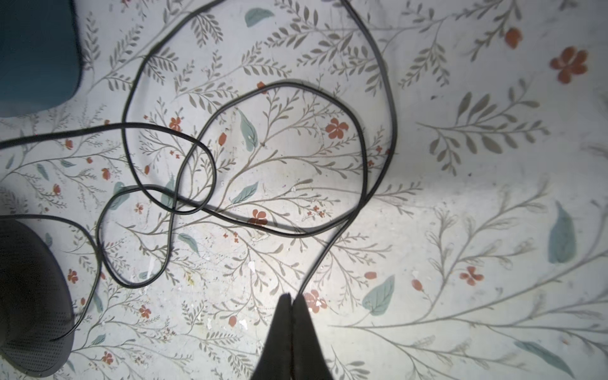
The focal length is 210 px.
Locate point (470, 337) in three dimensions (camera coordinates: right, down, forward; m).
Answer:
(0.120, 0.096, 0.144)

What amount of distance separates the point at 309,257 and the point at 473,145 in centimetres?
13.0

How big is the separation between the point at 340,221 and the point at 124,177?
0.682 feet

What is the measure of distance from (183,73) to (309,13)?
111mm

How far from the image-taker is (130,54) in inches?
7.51

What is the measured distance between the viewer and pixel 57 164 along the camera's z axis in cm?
23.0

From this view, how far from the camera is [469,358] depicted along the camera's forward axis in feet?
0.48

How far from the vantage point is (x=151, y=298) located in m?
0.22

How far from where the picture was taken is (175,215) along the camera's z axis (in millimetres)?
198

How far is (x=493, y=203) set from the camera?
0.13m

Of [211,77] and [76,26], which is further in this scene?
[76,26]

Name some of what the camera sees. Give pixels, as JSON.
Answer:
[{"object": "black cable", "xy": [363, 157]}, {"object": "grey disc", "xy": [29, 296]}]

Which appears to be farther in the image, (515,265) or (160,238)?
(160,238)

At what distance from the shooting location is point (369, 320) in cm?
16.0

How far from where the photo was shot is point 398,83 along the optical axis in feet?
0.46

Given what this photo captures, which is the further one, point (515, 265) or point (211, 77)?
point (211, 77)

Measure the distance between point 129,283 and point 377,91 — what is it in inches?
11.25

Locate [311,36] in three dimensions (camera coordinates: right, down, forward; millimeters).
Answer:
(13, -98, 150)
